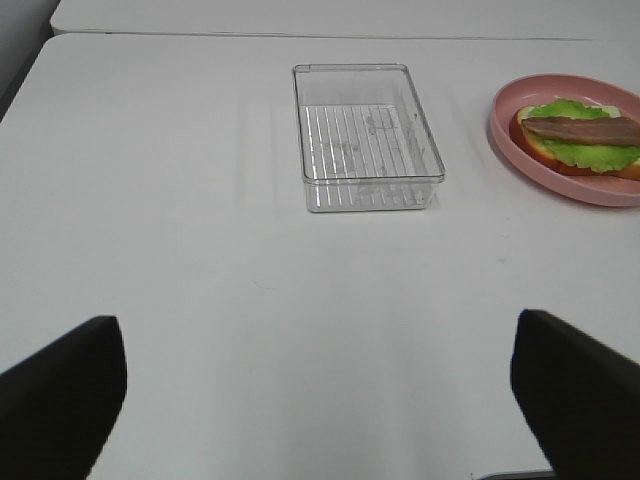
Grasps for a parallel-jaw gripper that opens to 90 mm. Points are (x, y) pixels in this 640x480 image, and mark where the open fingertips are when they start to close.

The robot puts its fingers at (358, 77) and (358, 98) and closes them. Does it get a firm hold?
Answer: Yes

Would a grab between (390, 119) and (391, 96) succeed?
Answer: No

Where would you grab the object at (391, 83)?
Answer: [[398, 140], [436, 137]]

